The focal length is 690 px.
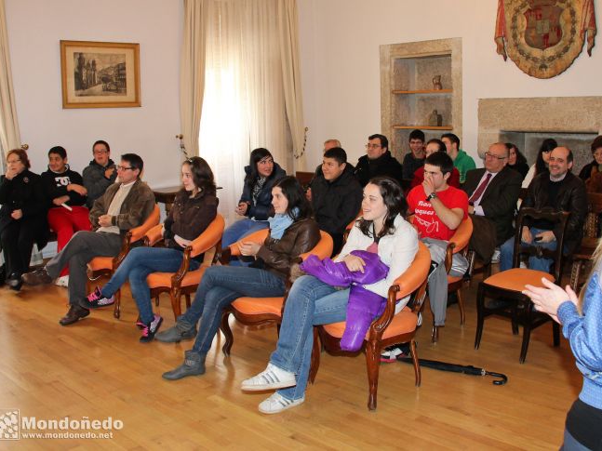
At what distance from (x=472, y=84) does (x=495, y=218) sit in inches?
112

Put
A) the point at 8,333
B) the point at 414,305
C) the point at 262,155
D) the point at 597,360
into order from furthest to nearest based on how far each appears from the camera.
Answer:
the point at 262,155 > the point at 8,333 > the point at 414,305 > the point at 597,360

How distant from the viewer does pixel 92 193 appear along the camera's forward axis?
7395 millimetres

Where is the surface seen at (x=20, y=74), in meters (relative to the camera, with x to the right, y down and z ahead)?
(-3.02, -1.62, 7.43)

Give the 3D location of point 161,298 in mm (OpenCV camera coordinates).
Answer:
(-1284, 668, 6351)

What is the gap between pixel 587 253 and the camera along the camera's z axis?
5.20 m

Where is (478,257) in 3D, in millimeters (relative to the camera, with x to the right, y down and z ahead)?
(1477, 263, 5714)

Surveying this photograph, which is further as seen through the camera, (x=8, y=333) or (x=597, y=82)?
(x=597, y=82)

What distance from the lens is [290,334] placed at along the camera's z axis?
392 centimetres

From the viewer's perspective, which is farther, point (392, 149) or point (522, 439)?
point (392, 149)

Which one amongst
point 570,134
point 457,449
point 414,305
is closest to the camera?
point 457,449

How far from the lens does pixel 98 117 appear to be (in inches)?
318

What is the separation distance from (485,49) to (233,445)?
6009 millimetres

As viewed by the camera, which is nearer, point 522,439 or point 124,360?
point 522,439

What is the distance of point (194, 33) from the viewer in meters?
8.67

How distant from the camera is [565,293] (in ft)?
6.83

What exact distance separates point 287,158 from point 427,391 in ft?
20.6

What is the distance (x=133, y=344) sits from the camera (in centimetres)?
516

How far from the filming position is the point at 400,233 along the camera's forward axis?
4.04 m

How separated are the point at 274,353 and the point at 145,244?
2.19 m

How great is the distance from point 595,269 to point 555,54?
6098mm

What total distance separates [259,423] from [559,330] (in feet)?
7.86

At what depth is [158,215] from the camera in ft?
19.7
